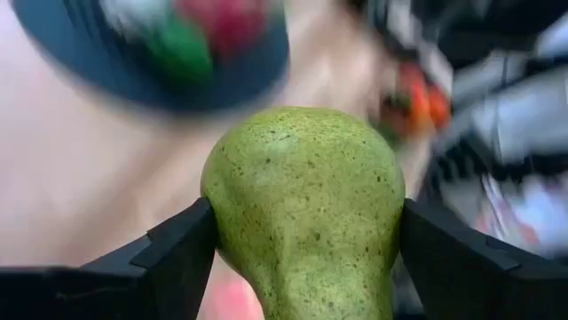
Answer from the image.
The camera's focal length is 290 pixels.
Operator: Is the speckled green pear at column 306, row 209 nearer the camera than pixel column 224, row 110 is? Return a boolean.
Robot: true
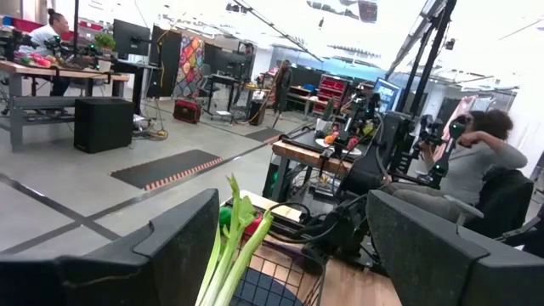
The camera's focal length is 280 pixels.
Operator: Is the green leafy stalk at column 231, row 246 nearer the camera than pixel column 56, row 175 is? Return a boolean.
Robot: true
